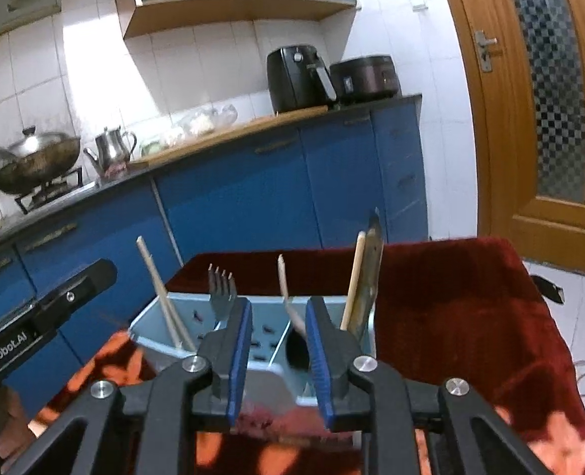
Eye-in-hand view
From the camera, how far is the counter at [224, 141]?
0.739 meters, roughly.

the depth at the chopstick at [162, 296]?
Depth: 0.258 meters.

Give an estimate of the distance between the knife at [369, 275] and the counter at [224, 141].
Around 0.651 meters.

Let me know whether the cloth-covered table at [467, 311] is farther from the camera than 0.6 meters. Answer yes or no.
No.

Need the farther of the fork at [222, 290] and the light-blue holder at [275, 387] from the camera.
It's the fork.

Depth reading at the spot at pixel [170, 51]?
1.030 meters.

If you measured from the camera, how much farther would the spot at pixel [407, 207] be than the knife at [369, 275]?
Something like 1.204 meters.

